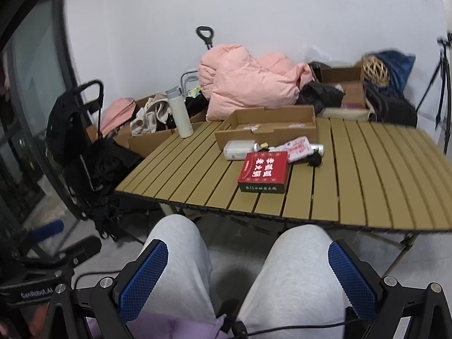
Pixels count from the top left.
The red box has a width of 10.5 centimeters.
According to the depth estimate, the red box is 43.2 centimeters from the camera.
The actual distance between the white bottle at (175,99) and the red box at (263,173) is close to 50.0 centimeters.
